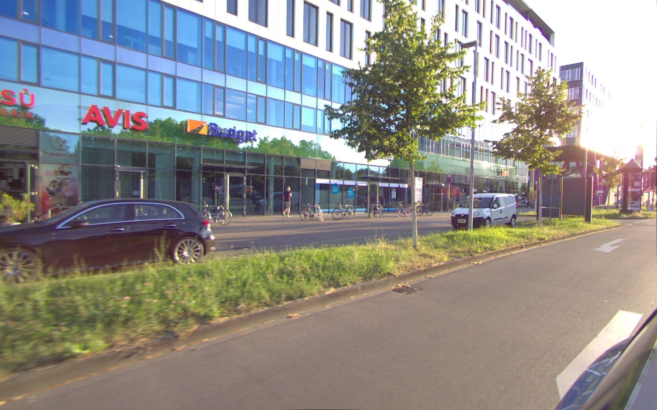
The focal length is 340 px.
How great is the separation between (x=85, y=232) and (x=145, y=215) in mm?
2051

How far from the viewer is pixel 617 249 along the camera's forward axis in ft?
34.0

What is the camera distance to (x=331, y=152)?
24.6 m

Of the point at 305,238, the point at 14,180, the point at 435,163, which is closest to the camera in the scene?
the point at 305,238

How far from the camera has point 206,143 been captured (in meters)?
18.7

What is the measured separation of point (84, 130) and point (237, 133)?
7.24m

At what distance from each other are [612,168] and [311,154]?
33555mm

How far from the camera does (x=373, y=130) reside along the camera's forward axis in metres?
8.79

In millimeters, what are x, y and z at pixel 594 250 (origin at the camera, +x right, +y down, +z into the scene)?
(8156, 1428, 10261)

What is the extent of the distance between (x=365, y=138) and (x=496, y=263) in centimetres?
428

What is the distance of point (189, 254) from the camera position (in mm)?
7205

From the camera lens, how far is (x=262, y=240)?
11757mm

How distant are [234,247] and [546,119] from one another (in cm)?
1433

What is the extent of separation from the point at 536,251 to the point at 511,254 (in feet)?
3.61

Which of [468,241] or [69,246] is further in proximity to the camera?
[468,241]

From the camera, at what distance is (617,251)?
9.98 metres

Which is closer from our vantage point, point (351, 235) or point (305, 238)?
point (305, 238)

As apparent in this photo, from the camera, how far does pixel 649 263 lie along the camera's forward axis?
810cm

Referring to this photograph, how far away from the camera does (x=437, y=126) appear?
26.7ft

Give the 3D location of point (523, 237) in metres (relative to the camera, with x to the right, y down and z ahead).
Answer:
(6.86, 1.22, 11.73)

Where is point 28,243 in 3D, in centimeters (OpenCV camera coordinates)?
(-477, 66, 549)

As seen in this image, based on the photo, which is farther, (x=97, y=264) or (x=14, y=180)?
(x=14, y=180)

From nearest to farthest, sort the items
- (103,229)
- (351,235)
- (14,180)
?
(103,229), (351,235), (14,180)
